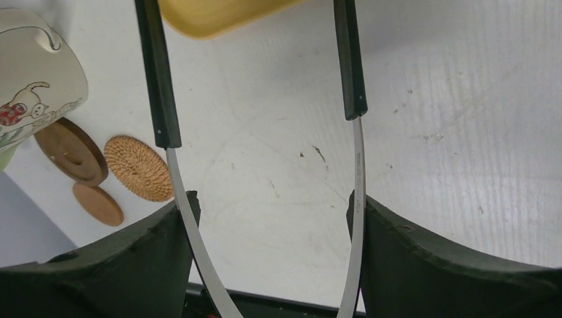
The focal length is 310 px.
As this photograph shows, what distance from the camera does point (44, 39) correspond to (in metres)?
0.268

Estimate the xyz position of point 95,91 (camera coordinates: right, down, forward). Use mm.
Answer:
(-194, -70, 322)

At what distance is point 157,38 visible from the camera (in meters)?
0.109

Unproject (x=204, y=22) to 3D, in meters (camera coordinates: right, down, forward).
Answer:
(-0.055, -0.098, 0.223)

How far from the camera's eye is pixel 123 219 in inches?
18.89

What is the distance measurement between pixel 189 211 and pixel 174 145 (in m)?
0.026

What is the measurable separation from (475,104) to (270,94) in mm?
138

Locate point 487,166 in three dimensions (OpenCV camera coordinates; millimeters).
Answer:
(139, 5, 212)

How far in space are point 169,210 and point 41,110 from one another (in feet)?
0.834

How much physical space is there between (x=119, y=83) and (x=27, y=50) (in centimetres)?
7.4

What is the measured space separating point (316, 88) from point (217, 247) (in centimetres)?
28.0

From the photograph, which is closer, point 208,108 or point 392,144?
point 392,144

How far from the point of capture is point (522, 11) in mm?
158

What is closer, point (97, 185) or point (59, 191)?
point (97, 185)

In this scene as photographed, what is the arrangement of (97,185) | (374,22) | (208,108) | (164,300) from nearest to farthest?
(164,300)
(374,22)
(208,108)
(97,185)

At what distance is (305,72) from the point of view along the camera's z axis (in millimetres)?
221

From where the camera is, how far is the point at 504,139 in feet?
0.647

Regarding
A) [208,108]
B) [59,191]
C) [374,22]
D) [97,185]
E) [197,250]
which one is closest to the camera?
[197,250]

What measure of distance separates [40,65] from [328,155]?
0.265 meters

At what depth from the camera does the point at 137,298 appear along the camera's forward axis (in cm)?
7.8

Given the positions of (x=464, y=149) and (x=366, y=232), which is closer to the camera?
(x=366, y=232)

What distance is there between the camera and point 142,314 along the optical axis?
81mm

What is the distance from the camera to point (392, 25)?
18.3cm
